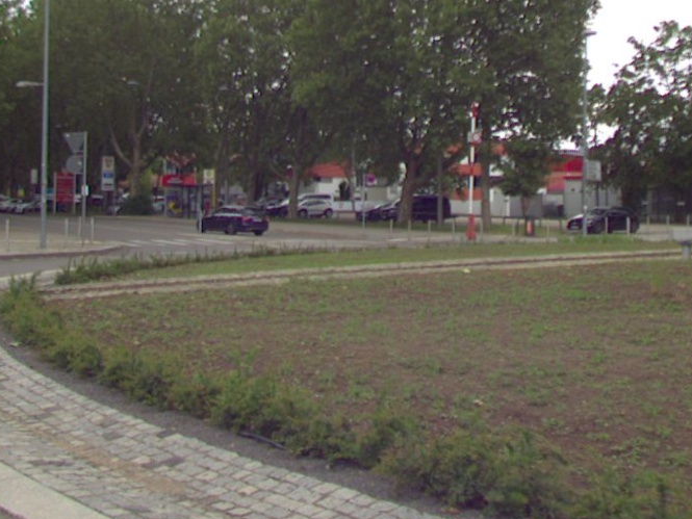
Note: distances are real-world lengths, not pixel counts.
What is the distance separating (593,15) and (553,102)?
17.2 feet

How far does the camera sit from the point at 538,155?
54.2 meters

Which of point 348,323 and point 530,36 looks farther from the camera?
point 530,36

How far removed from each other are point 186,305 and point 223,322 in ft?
6.92

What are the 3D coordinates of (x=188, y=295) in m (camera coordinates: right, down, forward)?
(-2.15, 0.47, 14.23)

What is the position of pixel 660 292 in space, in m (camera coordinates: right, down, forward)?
(3.70, 0.37, 12.46)

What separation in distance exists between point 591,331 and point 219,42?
6435 cm

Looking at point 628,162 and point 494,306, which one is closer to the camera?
point 494,306

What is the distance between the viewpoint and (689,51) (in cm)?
6787

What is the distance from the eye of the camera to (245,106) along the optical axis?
73998 mm

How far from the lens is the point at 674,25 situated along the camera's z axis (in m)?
68.8

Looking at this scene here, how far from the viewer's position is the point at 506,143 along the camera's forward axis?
54.1 metres

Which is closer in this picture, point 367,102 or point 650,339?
point 650,339

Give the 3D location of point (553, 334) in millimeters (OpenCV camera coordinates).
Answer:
(1823, 626, 9353)

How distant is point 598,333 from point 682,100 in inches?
2566

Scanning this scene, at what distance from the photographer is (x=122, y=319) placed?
1136 cm

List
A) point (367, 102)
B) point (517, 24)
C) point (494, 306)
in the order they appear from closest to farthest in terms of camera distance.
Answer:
point (494, 306) → point (517, 24) → point (367, 102)

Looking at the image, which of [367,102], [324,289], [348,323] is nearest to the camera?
[348,323]

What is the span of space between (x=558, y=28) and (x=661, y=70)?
62.9 ft

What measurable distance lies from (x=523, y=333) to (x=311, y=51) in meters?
51.9

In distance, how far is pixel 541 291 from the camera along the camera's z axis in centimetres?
1305

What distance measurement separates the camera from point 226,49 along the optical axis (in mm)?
71780

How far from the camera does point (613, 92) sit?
7604 centimetres
